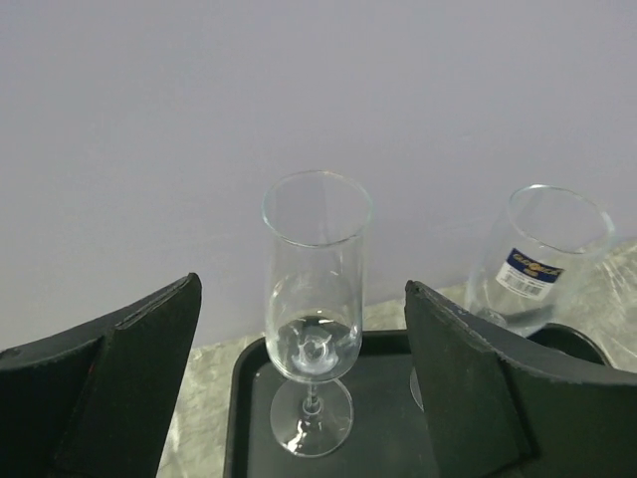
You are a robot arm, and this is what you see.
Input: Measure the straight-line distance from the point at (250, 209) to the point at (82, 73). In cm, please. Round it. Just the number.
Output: 13
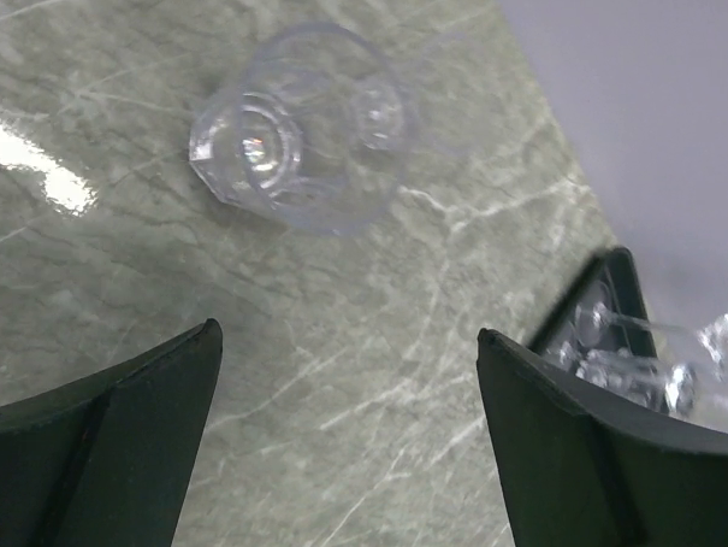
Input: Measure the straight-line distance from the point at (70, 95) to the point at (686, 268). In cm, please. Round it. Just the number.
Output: 58
